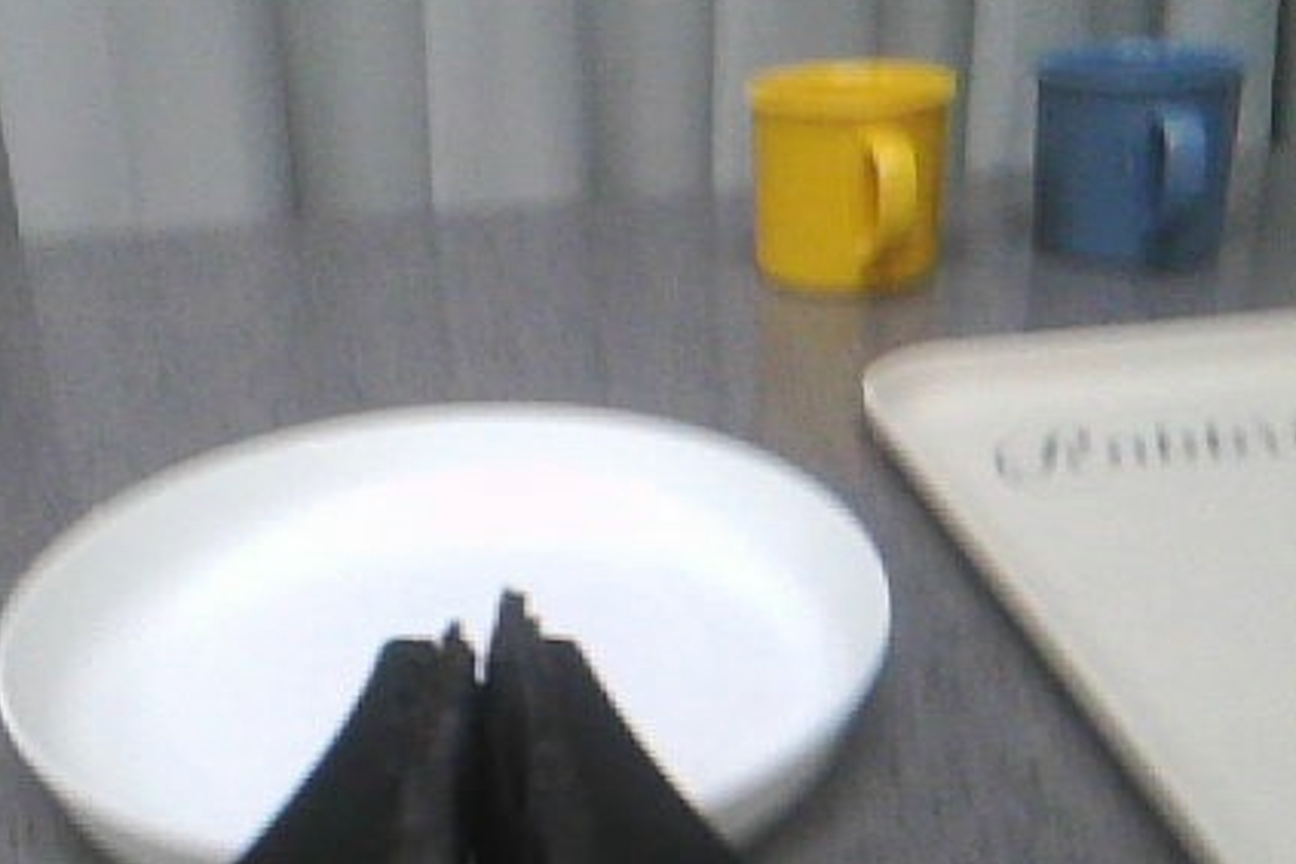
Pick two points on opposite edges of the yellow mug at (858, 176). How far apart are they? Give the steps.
Real size: about 6.8 cm
Edges: (755, 176), (942, 176)
Size in the image = 942 - 755 = 187 px
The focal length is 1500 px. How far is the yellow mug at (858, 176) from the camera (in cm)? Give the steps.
Distance from the camera = focal length * real size / size in the image = 1500 * 6.8 / 187 = 54.5 cm
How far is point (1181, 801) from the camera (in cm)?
25.6
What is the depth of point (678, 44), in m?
0.73
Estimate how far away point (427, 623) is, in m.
0.35
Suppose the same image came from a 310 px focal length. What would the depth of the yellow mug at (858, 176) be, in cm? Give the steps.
Distance from the camera = focal length * real size / size in the image = 310 * 6.8 / 187 = 11.3 cm
